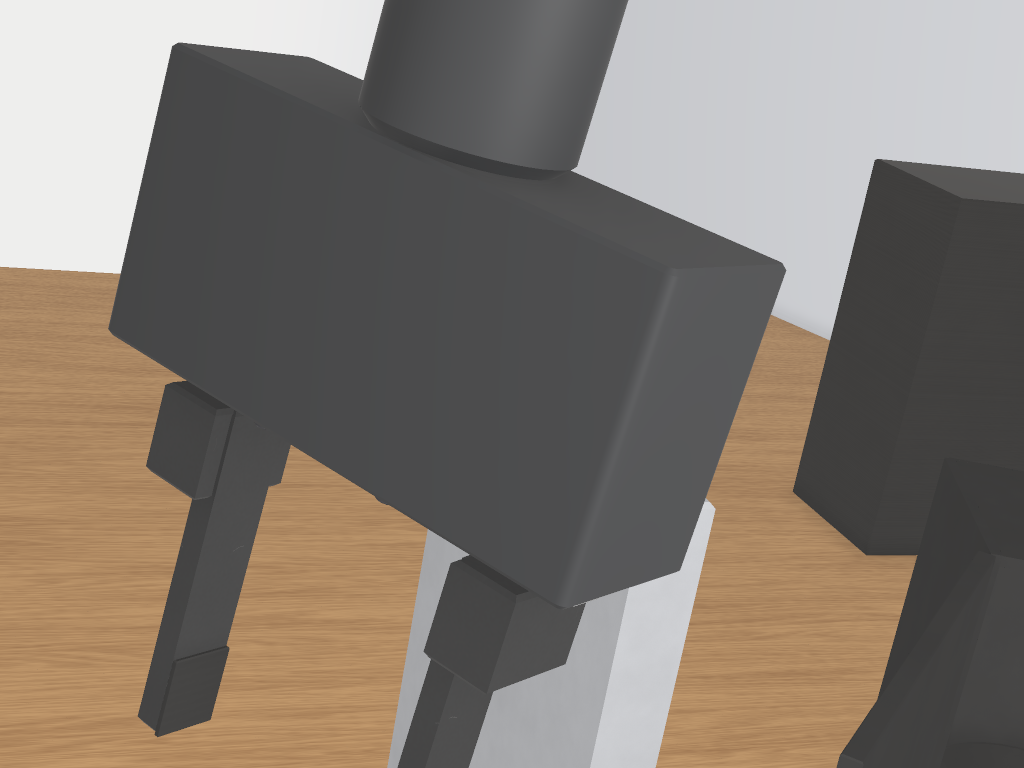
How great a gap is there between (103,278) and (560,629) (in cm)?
409.6

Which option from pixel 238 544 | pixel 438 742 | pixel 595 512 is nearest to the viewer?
pixel 595 512

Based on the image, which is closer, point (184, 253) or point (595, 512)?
point (595, 512)

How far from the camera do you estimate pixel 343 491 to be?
10.739 ft

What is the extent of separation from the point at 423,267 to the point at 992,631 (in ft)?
4.261

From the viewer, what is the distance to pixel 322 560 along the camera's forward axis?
297.5 centimetres

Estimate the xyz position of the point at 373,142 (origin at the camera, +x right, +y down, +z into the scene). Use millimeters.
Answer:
(-25, -44, 306)

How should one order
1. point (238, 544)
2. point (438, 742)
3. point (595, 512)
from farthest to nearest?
1. point (238, 544)
2. point (438, 742)
3. point (595, 512)

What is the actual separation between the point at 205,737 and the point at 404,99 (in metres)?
2.196

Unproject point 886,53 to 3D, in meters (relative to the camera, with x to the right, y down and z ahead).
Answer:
(1.044, -0.922, 4.648)

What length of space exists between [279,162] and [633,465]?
0.093 m

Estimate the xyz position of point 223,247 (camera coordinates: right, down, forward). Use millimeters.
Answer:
(-57, -27, 332)

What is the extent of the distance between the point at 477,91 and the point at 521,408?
57 mm

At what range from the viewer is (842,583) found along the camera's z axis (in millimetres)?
3269

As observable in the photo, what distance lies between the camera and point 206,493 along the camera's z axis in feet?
1.169

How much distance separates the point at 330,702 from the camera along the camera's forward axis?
8.299 feet

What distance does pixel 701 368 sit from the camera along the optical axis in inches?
11.50

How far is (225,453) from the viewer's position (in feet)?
1.162

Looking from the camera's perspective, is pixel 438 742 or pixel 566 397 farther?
pixel 438 742

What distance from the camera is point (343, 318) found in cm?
31.4

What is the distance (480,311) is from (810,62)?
186.01 inches

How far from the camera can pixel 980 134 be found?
4.451 metres
